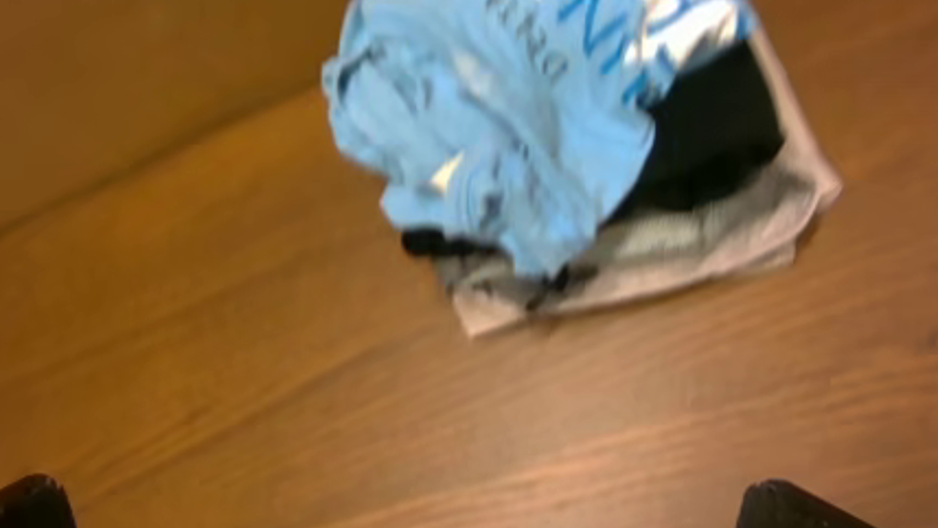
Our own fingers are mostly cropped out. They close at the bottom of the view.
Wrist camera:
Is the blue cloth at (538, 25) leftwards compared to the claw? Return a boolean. false
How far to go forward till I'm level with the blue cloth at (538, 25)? 14.4 inches
